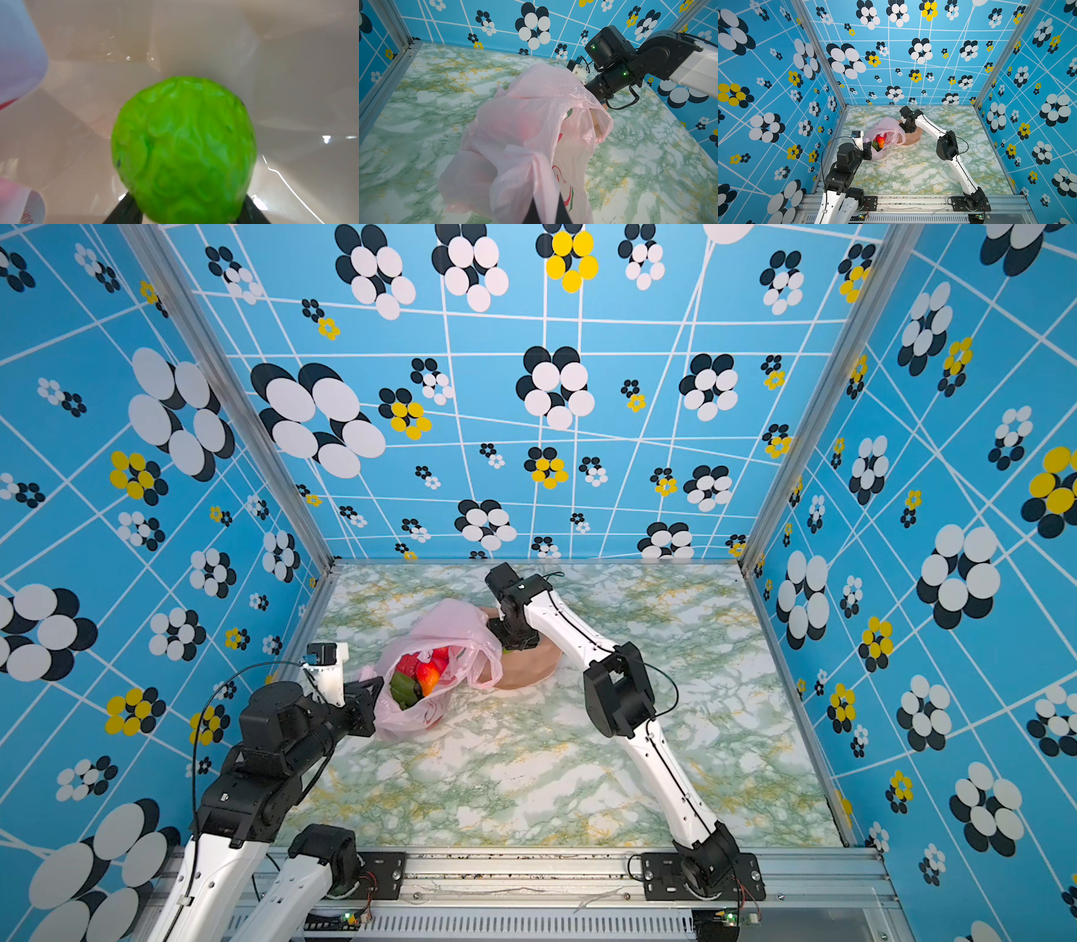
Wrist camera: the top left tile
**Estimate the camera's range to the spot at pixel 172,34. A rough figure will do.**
7 centimetres

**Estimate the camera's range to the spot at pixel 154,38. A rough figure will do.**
7 centimetres

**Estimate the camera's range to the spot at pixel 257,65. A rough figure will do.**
7 centimetres

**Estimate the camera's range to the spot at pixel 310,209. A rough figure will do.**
9 centimetres

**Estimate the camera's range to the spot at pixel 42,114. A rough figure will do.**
9 centimetres

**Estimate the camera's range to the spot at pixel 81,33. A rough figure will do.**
7 centimetres

